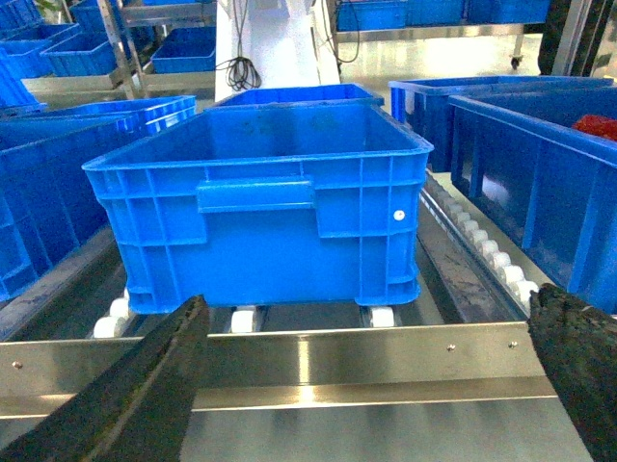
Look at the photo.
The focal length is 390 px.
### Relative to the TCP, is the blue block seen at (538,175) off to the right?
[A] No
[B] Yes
B

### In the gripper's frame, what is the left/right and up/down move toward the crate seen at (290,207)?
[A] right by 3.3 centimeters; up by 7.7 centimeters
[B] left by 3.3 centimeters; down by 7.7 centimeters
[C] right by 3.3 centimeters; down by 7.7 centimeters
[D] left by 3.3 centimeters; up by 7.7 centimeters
B

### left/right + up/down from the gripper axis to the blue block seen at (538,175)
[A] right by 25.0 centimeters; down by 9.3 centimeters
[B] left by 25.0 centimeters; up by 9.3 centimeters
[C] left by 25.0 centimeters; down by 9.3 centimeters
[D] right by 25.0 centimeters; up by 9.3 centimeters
A

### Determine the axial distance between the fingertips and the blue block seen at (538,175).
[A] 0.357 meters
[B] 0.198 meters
A

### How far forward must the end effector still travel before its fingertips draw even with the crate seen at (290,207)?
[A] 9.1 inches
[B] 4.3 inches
A

